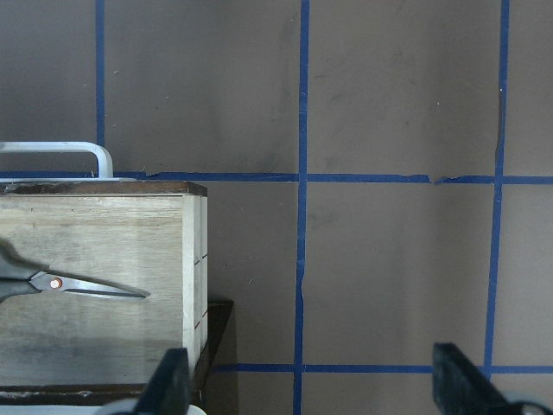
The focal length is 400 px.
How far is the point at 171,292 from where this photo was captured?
1.215 ft

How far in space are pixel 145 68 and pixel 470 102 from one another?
39.0 centimetres

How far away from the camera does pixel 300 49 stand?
475mm

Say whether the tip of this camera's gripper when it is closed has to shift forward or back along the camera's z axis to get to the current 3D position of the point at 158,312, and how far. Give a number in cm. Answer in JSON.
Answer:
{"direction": "forward", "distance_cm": 21.0}

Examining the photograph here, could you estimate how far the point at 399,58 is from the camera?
476 mm

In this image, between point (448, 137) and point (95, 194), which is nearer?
point (95, 194)

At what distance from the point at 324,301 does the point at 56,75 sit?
422 mm

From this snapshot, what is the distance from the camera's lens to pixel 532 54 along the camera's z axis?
476 mm

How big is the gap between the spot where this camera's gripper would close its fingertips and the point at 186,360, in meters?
0.048

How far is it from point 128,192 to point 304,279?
0.252 m

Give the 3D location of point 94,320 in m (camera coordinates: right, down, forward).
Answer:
(-0.169, 0.102, 0.369)

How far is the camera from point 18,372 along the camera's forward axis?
14.49 inches

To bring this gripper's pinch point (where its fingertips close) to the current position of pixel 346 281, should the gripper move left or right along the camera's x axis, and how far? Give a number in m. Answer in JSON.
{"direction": "right", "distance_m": 0.072}

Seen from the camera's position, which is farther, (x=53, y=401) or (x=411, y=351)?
(x=411, y=351)

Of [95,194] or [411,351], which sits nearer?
[95,194]

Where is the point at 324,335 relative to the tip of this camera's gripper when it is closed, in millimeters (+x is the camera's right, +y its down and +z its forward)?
(46, 99, 340)

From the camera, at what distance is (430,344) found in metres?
0.502

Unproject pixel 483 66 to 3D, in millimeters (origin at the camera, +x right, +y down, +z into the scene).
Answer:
(245, -171, 477)

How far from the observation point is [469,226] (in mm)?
491

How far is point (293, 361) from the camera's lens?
0.503m

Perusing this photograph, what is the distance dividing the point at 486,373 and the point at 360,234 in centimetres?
24.0

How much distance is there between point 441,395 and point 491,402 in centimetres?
3.1

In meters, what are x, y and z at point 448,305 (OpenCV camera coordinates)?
(0.213, 0.120, 0.498)

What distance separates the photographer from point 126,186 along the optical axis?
1.054 feet

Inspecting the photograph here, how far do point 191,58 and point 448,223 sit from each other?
36.9 cm
